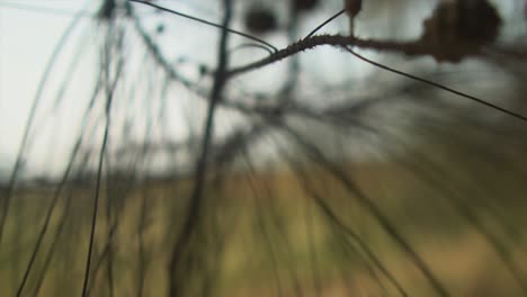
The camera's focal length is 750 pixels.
grip width for the small seed pod near (260, 20) ... 1.4 cm
